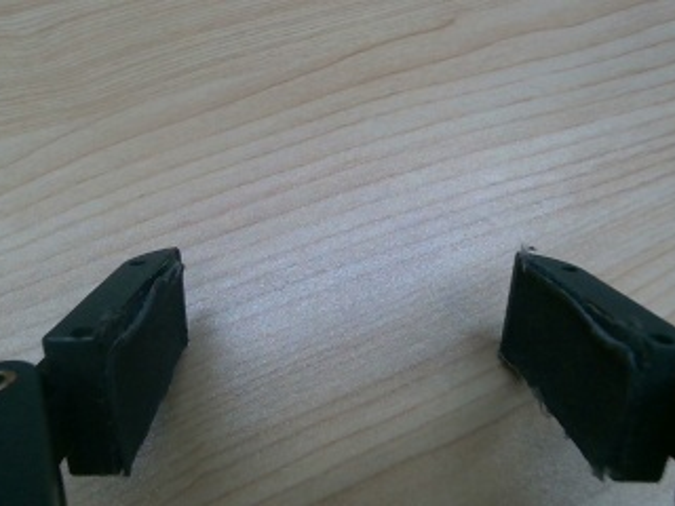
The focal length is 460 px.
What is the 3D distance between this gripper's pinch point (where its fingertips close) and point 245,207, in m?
0.036

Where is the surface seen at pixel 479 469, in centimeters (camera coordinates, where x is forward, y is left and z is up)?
(10.4, -3.1, -4.8)

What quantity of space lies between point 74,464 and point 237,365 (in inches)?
1.77

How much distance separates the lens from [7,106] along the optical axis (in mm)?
136

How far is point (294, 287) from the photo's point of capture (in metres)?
0.118

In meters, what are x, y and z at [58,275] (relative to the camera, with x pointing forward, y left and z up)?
(0.113, 0.073, -0.006)

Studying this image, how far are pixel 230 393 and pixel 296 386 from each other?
1.5cm

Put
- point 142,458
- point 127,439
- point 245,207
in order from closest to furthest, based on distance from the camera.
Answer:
point 127,439
point 142,458
point 245,207

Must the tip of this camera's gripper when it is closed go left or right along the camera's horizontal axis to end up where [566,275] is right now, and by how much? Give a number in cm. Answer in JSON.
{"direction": "right", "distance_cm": 4.0}

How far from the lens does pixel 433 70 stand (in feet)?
0.518

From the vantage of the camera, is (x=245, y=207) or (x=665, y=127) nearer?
(x=245, y=207)

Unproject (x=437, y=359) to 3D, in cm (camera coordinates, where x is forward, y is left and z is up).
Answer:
(11.4, -2.4, -2.6)

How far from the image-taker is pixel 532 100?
156mm

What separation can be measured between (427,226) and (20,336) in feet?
0.357

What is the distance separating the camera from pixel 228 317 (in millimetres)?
113

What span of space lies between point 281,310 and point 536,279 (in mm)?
59

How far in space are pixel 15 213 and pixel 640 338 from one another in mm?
143

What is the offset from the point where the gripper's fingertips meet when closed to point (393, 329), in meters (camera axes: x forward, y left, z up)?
(0.002, -0.013, -0.012)

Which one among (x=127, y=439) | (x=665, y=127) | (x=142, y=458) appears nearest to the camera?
(x=127, y=439)

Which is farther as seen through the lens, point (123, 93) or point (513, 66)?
point (513, 66)

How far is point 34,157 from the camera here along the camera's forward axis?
0.128 m

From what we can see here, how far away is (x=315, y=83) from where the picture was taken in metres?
0.151

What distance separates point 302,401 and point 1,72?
14.4 centimetres

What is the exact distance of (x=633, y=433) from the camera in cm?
6.8

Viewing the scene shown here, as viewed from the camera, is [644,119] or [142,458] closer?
[142,458]

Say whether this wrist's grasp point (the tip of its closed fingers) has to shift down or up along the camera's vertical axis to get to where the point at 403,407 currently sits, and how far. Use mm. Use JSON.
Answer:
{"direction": "down", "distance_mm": 29}

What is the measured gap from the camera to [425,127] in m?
0.146
